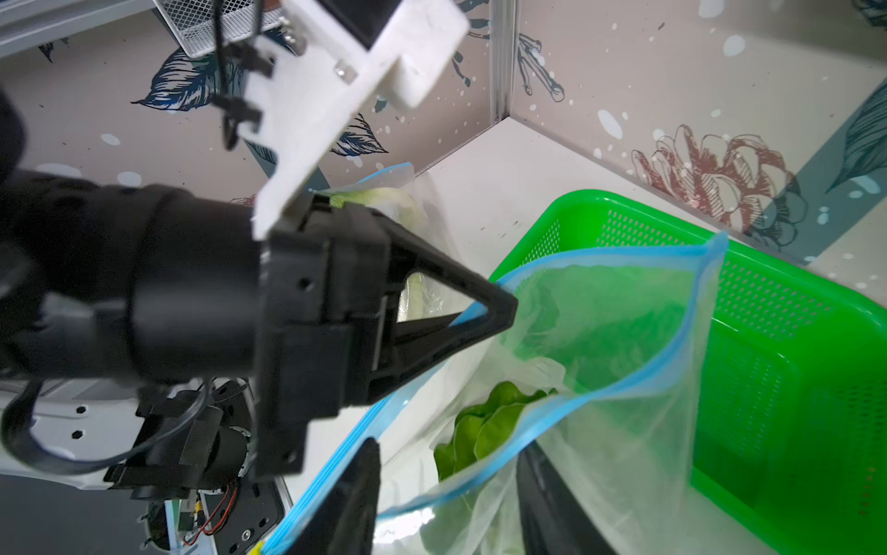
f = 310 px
gripper to the green basket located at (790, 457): go left or go right?
Right.
wrist cam: the green basket above or below the jaws' center line, how far
In cm, please. A rough figure will do.
Down: 22 centimetres.
what is distance of the green basket to the camera
In cm, please. A rough figure will do.
32 centimetres.
